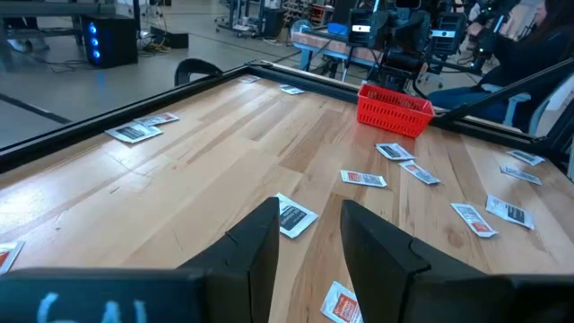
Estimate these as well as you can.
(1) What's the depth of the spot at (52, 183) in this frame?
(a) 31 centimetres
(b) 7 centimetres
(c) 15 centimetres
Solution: (a)
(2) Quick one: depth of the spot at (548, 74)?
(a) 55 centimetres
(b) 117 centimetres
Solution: (a)
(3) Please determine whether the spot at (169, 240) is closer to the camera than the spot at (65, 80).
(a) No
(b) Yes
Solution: (b)
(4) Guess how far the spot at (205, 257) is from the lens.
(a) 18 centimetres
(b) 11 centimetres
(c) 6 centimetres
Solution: (c)
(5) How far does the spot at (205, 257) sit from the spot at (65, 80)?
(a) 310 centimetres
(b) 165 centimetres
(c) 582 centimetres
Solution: (a)
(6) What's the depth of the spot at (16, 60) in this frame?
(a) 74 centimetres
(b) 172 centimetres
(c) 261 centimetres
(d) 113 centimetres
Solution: (c)
